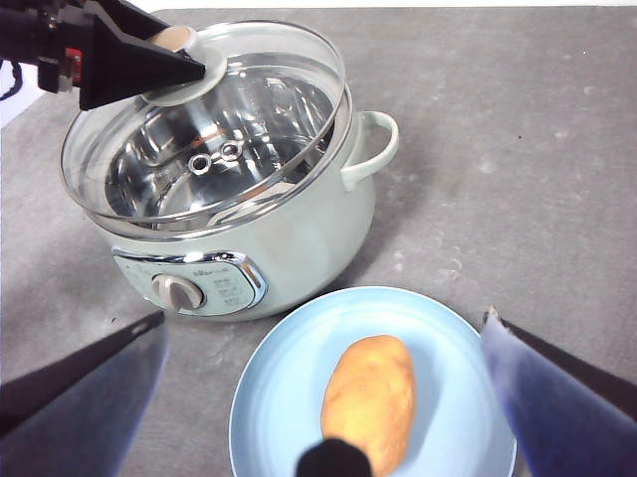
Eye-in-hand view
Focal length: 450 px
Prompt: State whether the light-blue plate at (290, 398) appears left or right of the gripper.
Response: left

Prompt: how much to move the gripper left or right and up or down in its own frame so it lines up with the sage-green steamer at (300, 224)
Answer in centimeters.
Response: left 1.9 cm and down 3.7 cm

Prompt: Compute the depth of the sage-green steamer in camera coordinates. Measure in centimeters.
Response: 32.8 cm

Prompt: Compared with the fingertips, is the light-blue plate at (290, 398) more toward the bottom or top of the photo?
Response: bottom

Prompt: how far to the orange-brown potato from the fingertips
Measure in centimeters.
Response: 17.2 cm

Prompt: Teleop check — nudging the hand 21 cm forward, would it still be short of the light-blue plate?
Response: nope

